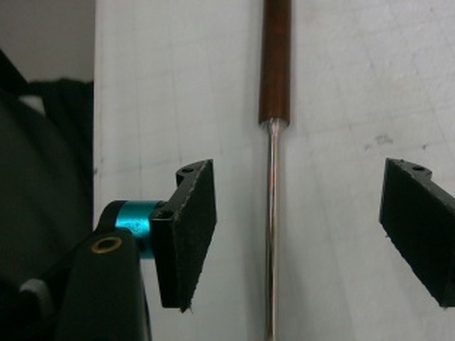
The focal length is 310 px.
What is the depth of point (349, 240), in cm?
15.1
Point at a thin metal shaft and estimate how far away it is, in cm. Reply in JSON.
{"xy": [276, 124], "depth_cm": 16.8}
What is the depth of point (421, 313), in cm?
13.9
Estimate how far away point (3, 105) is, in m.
0.22
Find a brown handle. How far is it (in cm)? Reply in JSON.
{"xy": [275, 95], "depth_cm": 16.8}
